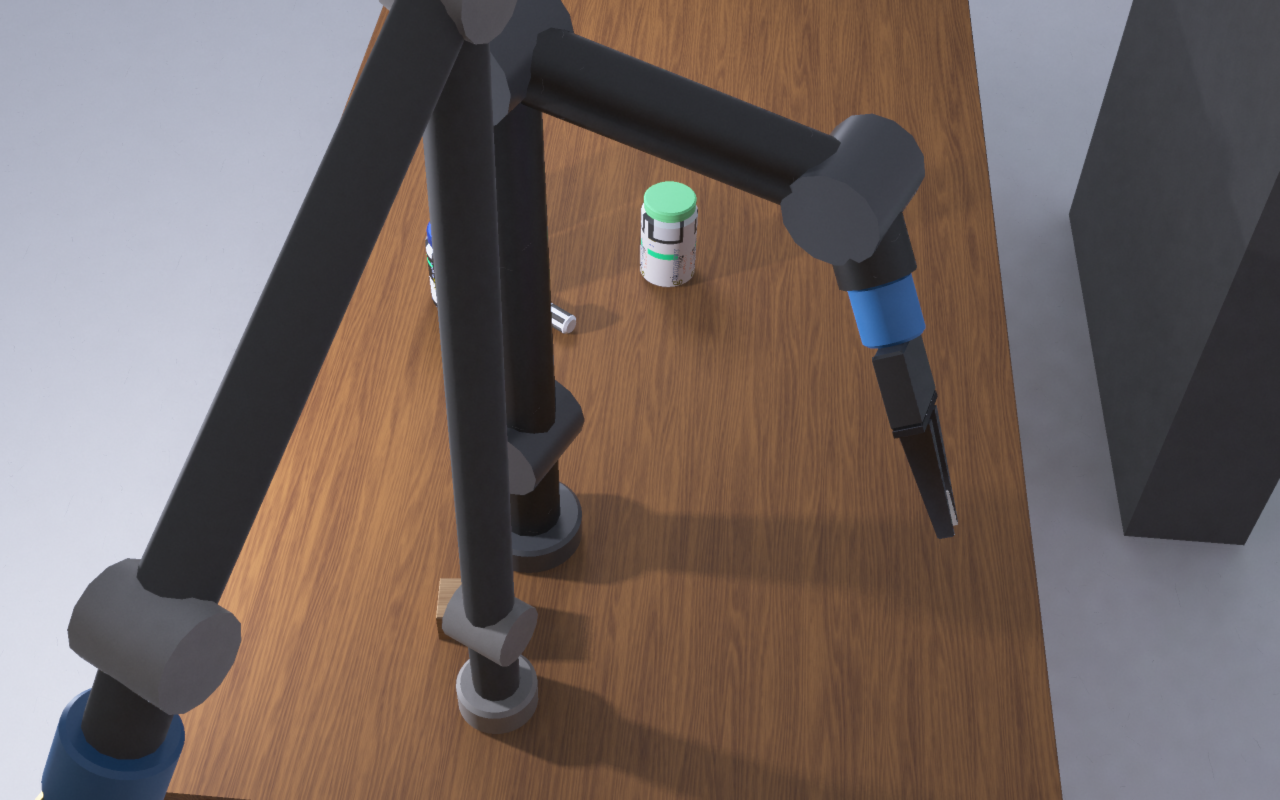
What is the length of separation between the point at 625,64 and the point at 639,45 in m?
1.069

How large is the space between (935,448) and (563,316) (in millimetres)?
653

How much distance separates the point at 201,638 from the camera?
0.711 meters

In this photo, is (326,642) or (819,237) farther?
(326,642)

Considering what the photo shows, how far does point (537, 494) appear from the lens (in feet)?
4.595

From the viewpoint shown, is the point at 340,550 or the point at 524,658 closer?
the point at 524,658

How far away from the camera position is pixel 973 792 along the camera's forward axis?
1.303 meters

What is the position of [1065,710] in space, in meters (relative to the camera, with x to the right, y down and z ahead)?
(0.642, 0.468, 2.197)

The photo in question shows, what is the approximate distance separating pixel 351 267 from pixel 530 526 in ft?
2.275

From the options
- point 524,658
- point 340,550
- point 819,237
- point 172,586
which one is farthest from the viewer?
point 340,550

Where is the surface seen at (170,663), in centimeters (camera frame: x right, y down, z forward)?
(-22.4, 12.6, 69.6)

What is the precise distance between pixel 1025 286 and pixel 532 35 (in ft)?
6.487

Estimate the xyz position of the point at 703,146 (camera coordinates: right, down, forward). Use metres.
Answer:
(0.046, -0.184, 1.057)

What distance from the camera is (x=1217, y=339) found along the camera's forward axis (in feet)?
6.817

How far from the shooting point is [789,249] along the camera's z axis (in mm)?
1794

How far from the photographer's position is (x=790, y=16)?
84.40 inches

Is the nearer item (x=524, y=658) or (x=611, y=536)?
(x=524, y=658)

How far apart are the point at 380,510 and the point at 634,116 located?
61.8cm

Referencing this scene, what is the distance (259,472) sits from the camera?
2.428 feet

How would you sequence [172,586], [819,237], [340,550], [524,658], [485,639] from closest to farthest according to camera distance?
[172,586] < [819,237] < [485,639] < [524,658] < [340,550]

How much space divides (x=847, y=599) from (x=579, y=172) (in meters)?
0.724

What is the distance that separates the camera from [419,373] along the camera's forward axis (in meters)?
1.642

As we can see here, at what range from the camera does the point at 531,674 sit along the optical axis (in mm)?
1338
